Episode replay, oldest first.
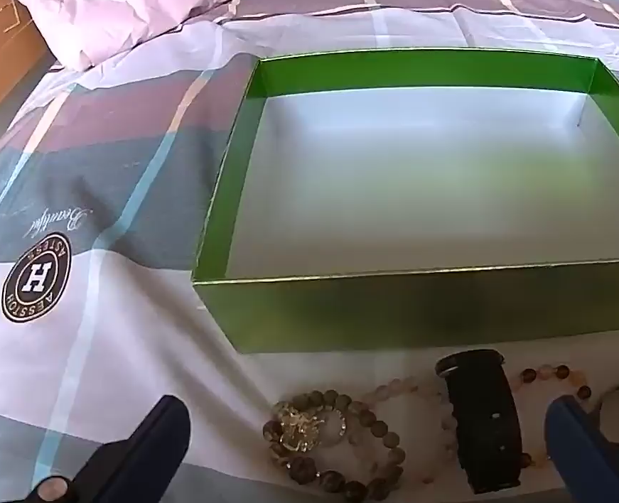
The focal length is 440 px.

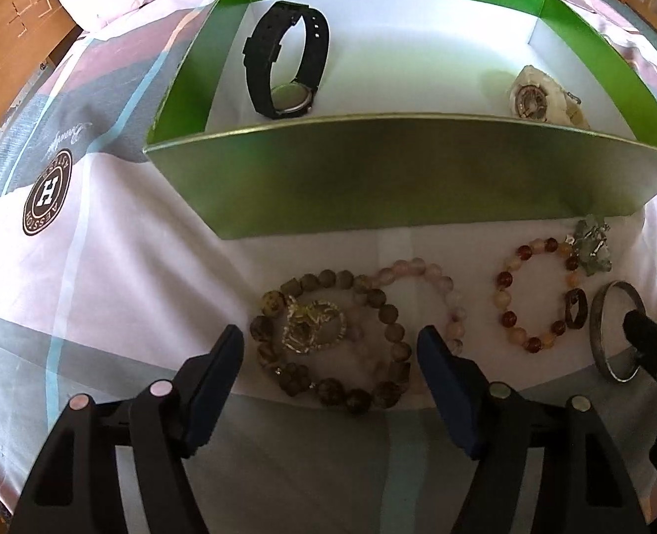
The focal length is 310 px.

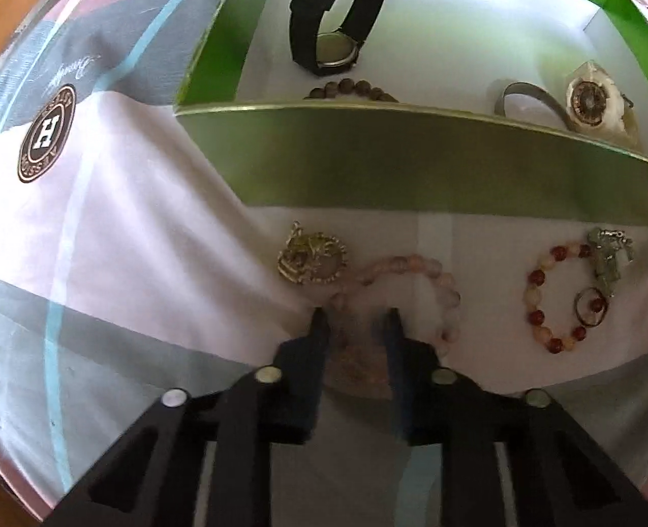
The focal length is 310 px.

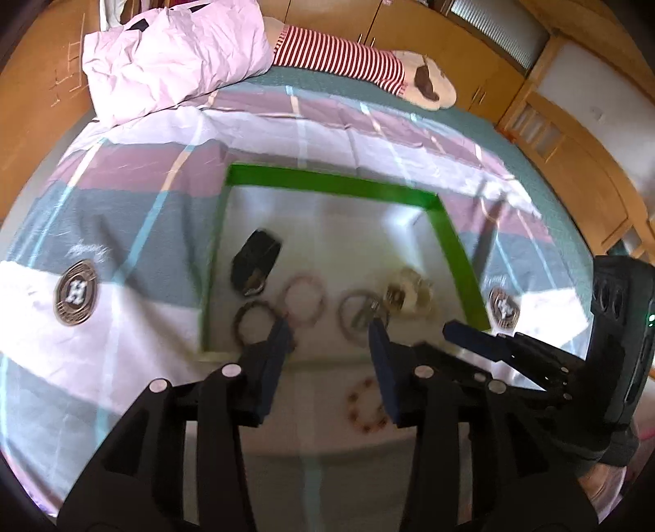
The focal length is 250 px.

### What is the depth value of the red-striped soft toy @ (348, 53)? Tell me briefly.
Roughly 0.711 m.

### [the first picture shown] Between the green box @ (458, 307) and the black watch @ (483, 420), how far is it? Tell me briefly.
roughly 0.057 m

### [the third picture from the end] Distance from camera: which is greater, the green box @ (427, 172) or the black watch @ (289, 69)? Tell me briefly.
The black watch is the farther one.

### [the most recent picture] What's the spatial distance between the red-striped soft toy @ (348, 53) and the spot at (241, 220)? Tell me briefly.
Somewhere around 0.862 m.

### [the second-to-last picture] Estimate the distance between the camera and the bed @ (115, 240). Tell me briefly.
It's roughly 0.136 m from the lens.

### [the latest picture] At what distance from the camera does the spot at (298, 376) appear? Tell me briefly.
Approximately 0.218 m.

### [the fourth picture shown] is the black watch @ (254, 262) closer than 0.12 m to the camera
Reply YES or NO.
NO

